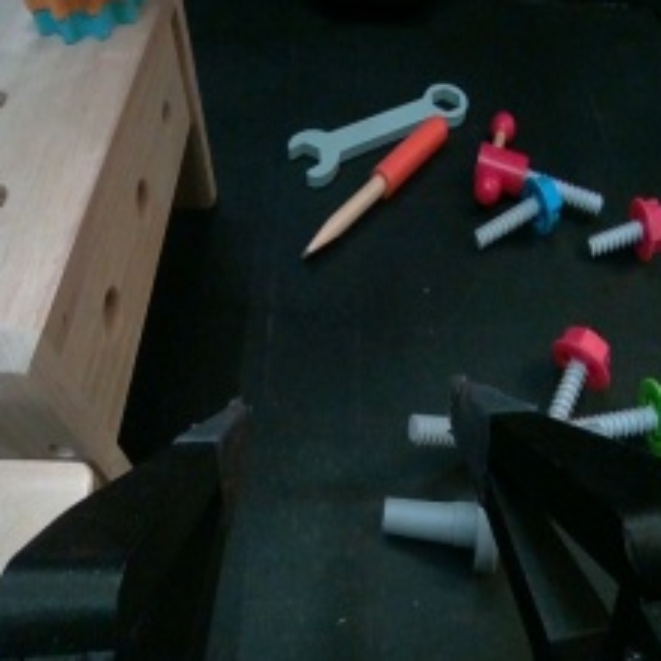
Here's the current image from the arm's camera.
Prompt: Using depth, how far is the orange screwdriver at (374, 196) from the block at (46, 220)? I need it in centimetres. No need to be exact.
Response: ~20 cm

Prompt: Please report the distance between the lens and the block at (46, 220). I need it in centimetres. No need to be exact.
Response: ~16 cm

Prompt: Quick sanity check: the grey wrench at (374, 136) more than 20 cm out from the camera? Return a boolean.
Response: true

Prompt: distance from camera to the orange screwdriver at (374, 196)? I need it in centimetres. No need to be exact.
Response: ~31 cm

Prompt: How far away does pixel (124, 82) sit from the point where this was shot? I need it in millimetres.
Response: ~199 mm

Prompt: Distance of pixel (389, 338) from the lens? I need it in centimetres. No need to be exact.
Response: ~28 cm

